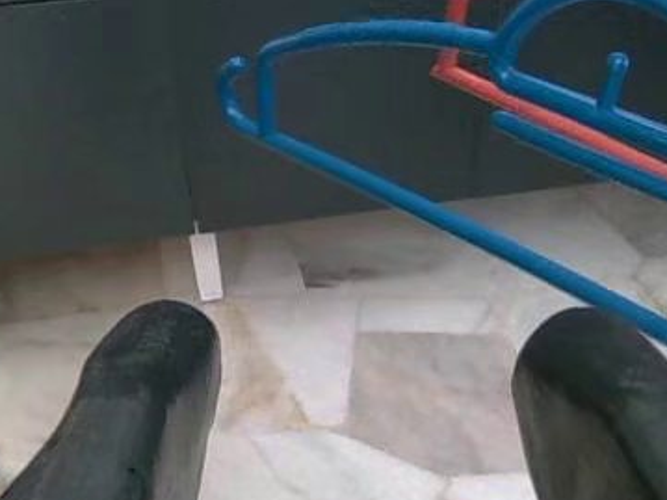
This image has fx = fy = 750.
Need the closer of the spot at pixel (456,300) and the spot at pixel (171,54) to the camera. The spot at pixel (171,54).
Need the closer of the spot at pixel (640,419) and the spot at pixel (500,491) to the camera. The spot at pixel (640,419).
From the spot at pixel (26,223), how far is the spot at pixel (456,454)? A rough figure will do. 0.60 metres.
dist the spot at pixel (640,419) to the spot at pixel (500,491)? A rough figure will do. 0.88 metres.
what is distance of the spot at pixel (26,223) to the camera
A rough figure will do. 0.89 metres.
